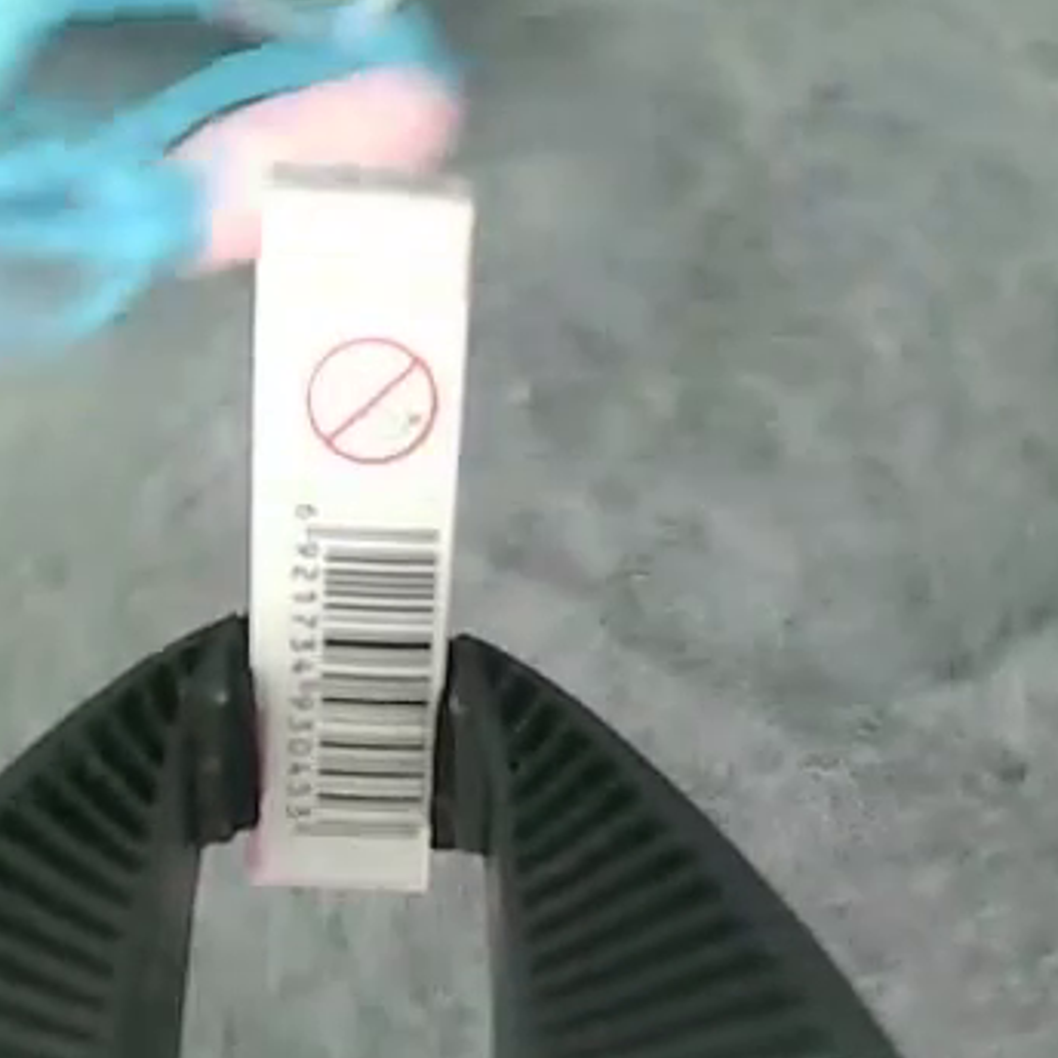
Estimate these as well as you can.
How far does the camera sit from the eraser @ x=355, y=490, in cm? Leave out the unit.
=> 11.9
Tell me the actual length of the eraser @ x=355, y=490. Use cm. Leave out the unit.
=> 6.5
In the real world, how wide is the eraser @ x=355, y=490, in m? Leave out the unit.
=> 0.018
